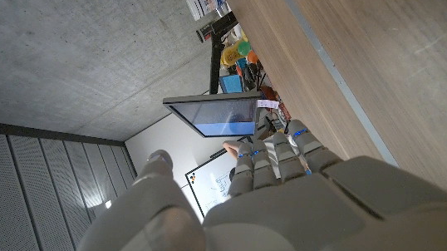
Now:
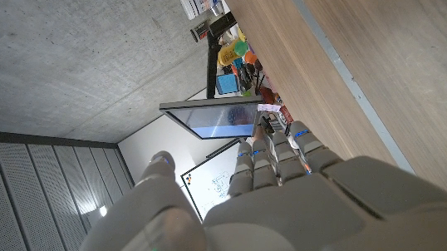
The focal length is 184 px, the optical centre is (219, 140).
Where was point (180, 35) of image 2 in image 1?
[187, 36]
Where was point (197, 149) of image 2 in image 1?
[200, 148]
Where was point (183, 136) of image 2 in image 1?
[186, 136]
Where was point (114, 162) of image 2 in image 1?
[120, 159]
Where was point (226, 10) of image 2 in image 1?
[229, 11]
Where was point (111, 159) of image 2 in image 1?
[118, 157]
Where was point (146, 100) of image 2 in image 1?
[153, 100]
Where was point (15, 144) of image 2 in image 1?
[28, 138]
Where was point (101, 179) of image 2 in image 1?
[108, 175]
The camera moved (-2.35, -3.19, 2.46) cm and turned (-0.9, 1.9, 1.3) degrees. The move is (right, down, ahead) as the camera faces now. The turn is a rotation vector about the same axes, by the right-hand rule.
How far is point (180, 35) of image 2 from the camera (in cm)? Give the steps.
Match in image 1: (187, 36)
Lens distortion: small, but non-square pixels can throw off triangulation
Depth by eye ~ 142.5 cm
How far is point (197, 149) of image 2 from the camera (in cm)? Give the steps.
Match in image 1: (200, 148)
Lens distortion: small
Corrected for the turn = (200, 148) rotated by (0.9, -1.9, -1.3) degrees = (194, 146)
Disparity in x = 194 - 197 = -3 px, too small to triangulate
Depth by eye ~ 242.0 cm
